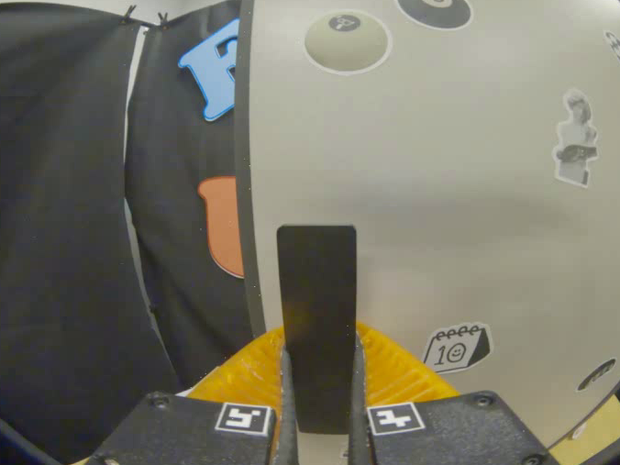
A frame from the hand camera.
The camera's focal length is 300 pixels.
### How far into the scene is the shoe cabinet door at pixel (456, 179), counting from the camera, in centimeters? A rough figure will do. Just the number.
15

### Estimate the distance between the camera and pixel (464, 310). (in centimeters) A rough figure will do. Just the number.
17

### If you measured straight from pixel (290, 168) to the eight-ball at pixel (434, 5) with a ruler, what would you get, in centimeters? A rough figure will do. Just the number.
17

### Next, the distance between the pale ball at pixel (347, 41) and pixel (365, 148). (in centimeters) A rough figure will do. Just the number.
8

### Ranking the pale ball at pixel (347, 41) and the calendar sticker at pixel (457, 348) by distance from the camera, which comes out farther?
calendar sticker

### How far is pixel (365, 148) from me, looking through this camera, in centimeters? A rough figure will do. Just the number.
16

### Next, the distance between the shoe cabinet door at pixel (456, 179) and pixel (464, 310). (in centimeters) A rough figure will do. Just the number.
10

